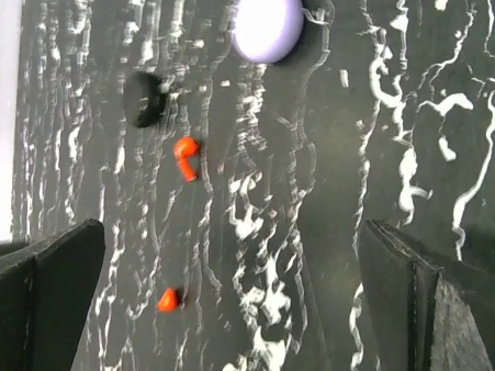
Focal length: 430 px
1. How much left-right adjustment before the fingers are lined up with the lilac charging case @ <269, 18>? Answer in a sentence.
My estimate is 1.9 cm right.
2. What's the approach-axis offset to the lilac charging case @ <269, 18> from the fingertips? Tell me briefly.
15.0 cm more.
